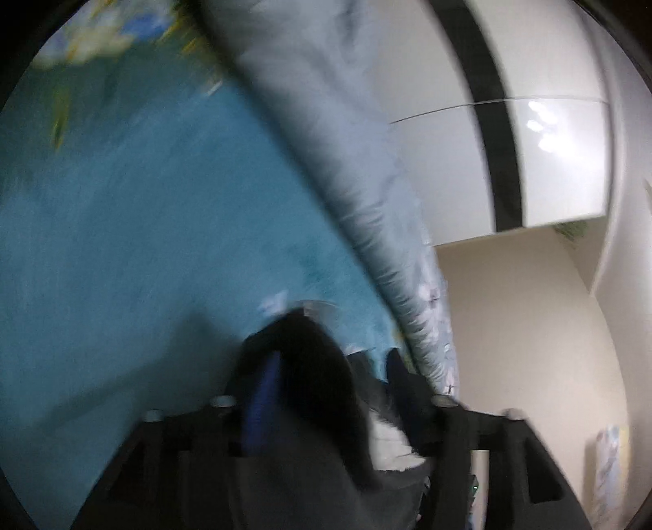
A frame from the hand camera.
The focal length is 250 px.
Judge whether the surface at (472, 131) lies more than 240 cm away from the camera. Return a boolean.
False
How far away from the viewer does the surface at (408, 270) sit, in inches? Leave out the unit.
16.9
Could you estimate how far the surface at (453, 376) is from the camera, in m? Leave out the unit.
0.803
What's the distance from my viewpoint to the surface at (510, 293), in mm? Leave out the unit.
2330
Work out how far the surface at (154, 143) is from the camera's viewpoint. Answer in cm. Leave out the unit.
11.5
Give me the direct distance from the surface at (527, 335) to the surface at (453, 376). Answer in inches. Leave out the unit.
75.8
